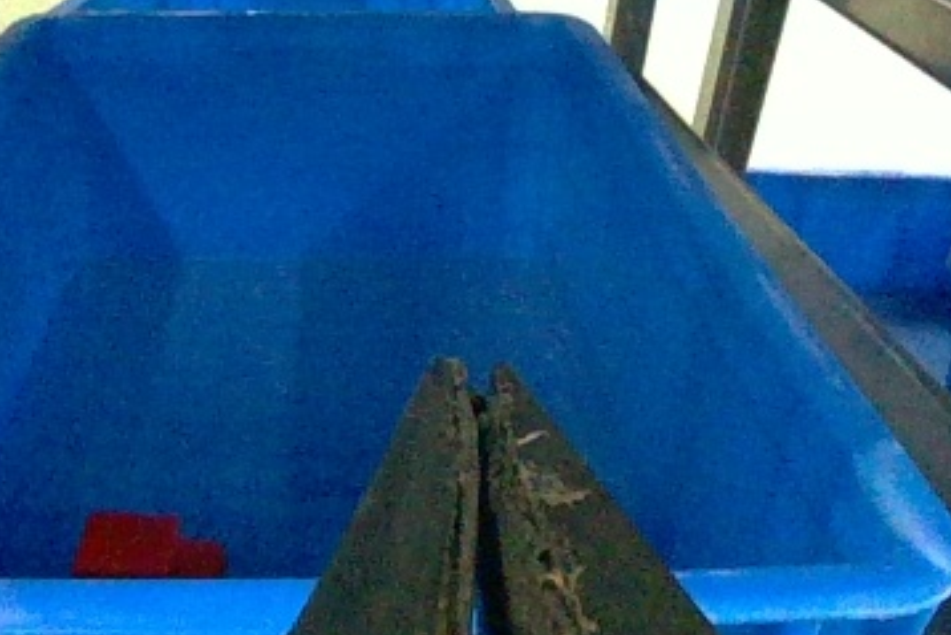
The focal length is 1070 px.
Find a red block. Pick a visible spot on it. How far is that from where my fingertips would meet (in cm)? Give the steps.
Where the fingertips would meet: pixel (449, 407), depth ≈ 10.1 cm
Red block: pixel (144, 548), depth ≈ 39.1 cm
Ahead = object depth − fingertip depth = 39.1 − 10.1 = 29.0 cm
Right of the fingertips ≈ -8.6 cm
Down from the fingertips ≈ 11.7 cm
Distance = √(ahead² + right² + down²) = √(29.0² + (-8.6)² + 11.7²) = 32.4 cm
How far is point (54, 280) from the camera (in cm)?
60.5
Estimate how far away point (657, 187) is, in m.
0.444
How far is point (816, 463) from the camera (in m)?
0.288
